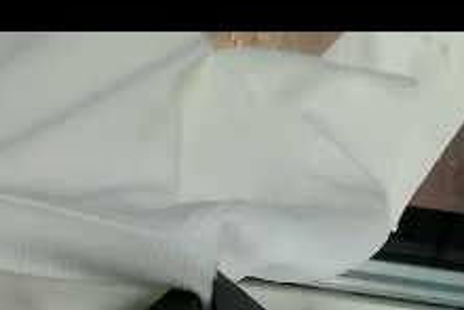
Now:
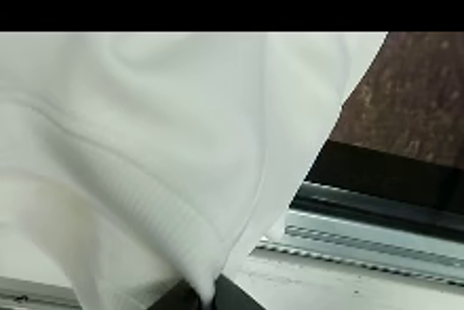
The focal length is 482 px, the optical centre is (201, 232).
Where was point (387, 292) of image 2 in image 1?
[334, 307]
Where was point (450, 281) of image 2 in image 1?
[388, 295]
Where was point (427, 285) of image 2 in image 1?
[368, 299]
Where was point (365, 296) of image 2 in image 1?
out of view
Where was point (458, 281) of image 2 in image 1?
[395, 294]
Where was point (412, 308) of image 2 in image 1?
out of view
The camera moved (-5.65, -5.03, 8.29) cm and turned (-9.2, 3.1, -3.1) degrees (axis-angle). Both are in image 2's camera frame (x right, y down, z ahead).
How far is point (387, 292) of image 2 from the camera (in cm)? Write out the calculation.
Match in image 1: (334, 307)
Lens distortion: small
Without the rotation = (334, 307) rotated by (9.2, -3.1, 3.1) degrees = (303, 235)
Disparity in x = 303 - 387 = -84 px
Pixels from centre = 303 - 201 = 102 px
Depth = (focal length × move right - pixels from centre × move ahead) / disparity = (482 × (-5.65) - 102 × 8.29) / (-84) = (-2723.3 - 845.58) / (-84) = -3568.88 / (-84) = 42.5 cm
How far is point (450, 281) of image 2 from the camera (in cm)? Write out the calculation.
Match in image 1: (388, 295)
Lens distortion: small
Without the rotation = (388, 295) rotated by (9.2, -3.1, 3.1) degrees = (355, 226)
Disparity in x = 355 - 450 = -95 px
Pixels from centre = 355 - 201 = 154 px
Depth = (focal length × move right - pixels from centre × move ahead) / disparity = (482 × (-5.65) - 154 × 8.29) / (-95) = (-2723.3 - 1276.66) / (-95) = -3999.96 / (-95) = 42.1 cm
